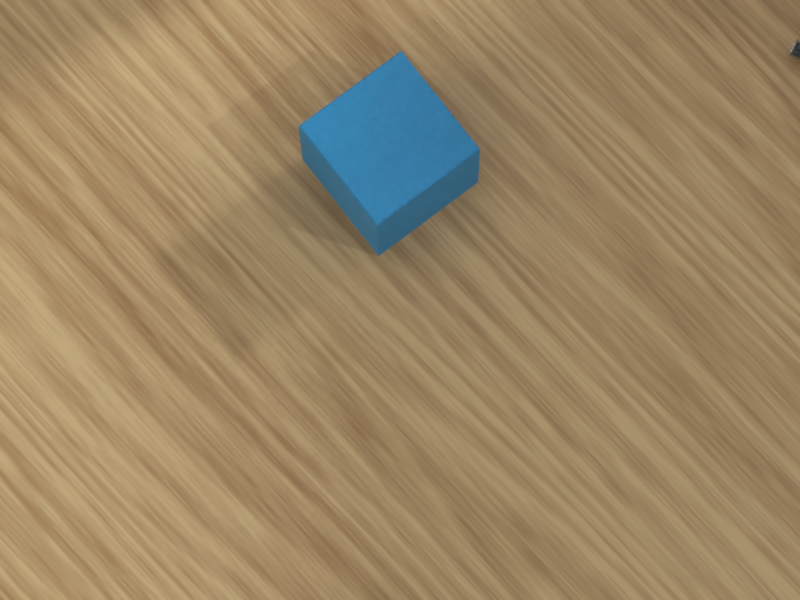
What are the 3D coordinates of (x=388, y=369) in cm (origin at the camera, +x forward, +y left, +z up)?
(82.4, 0.3, -1.7)

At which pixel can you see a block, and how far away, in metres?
(389, 153), 0.805 metres

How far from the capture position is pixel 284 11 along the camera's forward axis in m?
0.845

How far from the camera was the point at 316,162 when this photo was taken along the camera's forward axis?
2.687 feet

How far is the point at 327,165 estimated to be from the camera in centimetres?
80.7

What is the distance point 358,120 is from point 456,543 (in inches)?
4.05

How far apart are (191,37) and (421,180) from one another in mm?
78

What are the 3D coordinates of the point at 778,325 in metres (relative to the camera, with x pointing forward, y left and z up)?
(0.826, -0.091, -0.006)

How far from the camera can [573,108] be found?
0.839 meters

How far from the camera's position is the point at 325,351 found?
825 mm

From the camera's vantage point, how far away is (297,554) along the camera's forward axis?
814 millimetres

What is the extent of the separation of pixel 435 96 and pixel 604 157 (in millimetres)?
52

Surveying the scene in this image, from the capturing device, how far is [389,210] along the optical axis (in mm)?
802

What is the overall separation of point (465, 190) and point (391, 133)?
3.4cm

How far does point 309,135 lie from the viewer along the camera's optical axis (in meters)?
0.806
